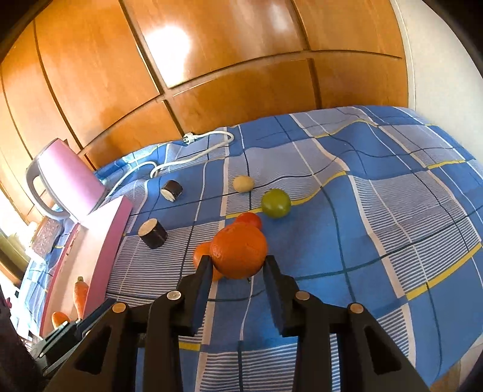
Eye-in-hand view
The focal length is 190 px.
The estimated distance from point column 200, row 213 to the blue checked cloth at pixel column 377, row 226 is 22 centimetres.
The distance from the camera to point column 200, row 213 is 26 centimetres.
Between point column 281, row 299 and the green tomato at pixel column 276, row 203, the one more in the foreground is point column 281, row 299.
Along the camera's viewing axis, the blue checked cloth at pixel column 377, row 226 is 15 centimetres out.
